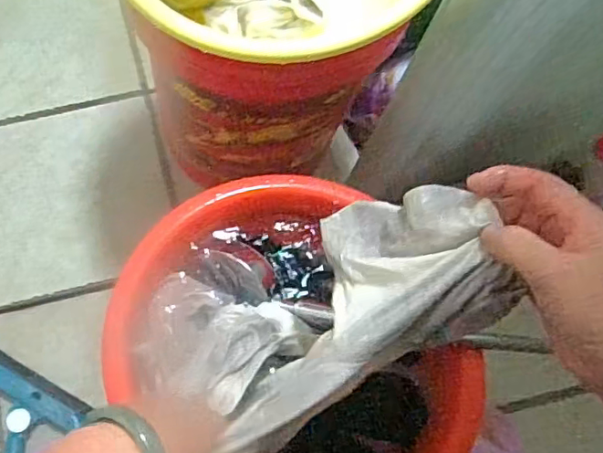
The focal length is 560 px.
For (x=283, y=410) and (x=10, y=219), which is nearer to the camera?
(x=283, y=410)

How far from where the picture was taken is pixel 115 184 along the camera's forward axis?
801 millimetres

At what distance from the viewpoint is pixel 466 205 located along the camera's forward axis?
375 mm

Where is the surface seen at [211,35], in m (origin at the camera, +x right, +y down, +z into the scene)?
(-0.083, -0.173, 0.499)

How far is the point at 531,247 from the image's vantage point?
337 mm

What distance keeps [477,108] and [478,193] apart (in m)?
0.303

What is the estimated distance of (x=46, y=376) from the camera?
0.698 m

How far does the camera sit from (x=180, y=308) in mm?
510

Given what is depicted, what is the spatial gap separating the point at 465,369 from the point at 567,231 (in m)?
0.198

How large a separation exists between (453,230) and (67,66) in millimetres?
726

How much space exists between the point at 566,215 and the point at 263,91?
340mm

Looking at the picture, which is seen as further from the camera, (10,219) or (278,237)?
(10,219)

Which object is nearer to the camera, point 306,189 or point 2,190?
point 306,189

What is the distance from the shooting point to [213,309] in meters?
0.518

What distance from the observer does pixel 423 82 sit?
56.0 cm

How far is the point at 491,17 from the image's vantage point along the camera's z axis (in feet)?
1.607

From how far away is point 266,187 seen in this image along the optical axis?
1.775 feet

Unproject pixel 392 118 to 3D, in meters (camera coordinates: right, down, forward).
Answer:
(0.089, -0.113, 0.614)

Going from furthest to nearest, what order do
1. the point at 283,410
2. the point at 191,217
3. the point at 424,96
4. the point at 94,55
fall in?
the point at 94,55, the point at 424,96, the point at 191,217, the point at 283,410

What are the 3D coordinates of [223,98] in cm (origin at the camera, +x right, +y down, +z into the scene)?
(-8.8, -14.0, 60.5)

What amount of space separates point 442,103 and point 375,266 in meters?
0.269

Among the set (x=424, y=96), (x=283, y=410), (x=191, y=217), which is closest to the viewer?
(x=283, y=410)

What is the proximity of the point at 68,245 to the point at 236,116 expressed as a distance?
327 mm
